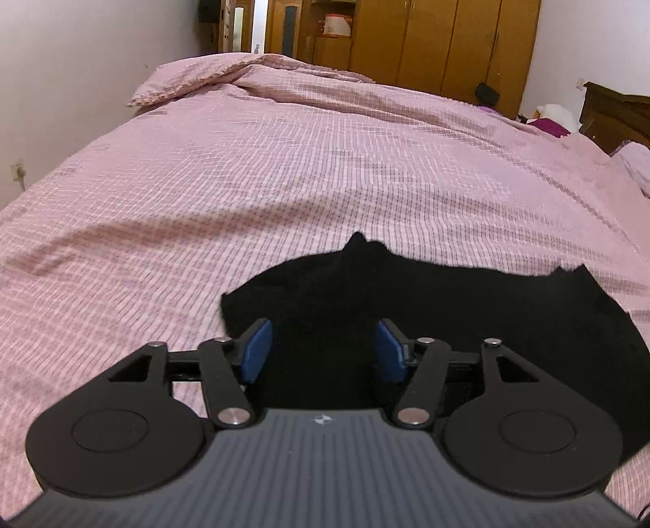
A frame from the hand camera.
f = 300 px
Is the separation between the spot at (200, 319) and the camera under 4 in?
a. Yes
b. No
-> b
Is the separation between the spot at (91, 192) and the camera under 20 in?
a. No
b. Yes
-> b
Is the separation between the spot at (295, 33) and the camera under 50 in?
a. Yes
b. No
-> b
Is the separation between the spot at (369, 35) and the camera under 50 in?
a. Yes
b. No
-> b
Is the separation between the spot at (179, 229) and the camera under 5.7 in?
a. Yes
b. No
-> b
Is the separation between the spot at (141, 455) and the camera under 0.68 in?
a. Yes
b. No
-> b
